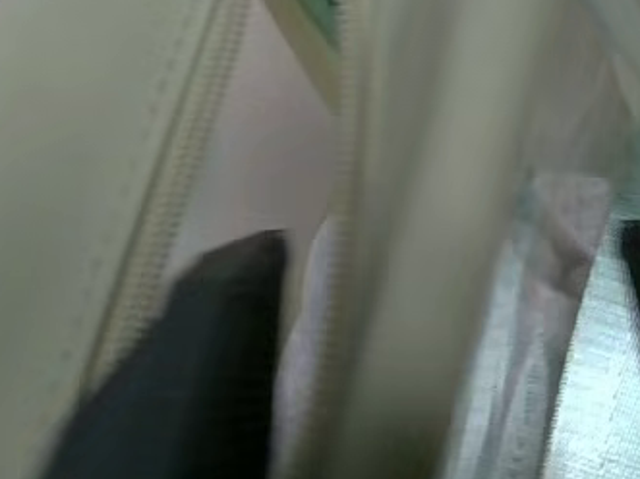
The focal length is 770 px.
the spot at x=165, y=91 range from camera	0.099 m
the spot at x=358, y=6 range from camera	0.093 m
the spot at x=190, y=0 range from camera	0.101 m
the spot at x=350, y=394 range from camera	0.079 m
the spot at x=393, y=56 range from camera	0.091 m
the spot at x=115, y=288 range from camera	0.092 m
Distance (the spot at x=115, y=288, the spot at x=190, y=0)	0.039 m
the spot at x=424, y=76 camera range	0.090 m
